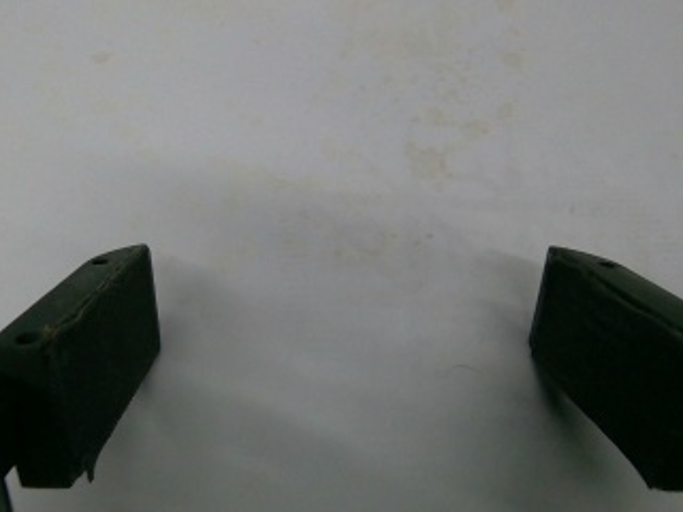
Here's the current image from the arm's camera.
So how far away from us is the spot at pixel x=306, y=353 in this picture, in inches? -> 4.2in
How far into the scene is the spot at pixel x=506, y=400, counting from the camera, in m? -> 0.108m
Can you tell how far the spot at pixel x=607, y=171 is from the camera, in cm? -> 13.8cm
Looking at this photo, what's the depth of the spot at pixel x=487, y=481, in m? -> 0.100m
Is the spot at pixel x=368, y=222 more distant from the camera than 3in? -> yes
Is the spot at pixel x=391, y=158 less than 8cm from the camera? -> no
